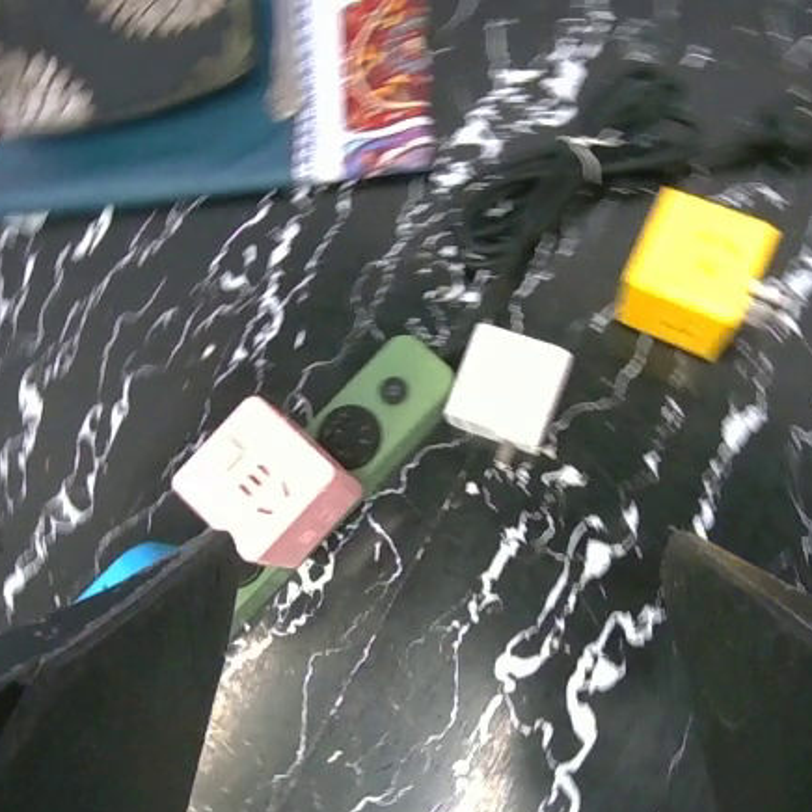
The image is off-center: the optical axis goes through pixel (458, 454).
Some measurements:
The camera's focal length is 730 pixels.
Question: Estimate the camera-relative 3D coordinates of the green power strip. Units: metres. Axes: x right, y down, z forward.
Answer: [-0.040, -0.024, 0.406]

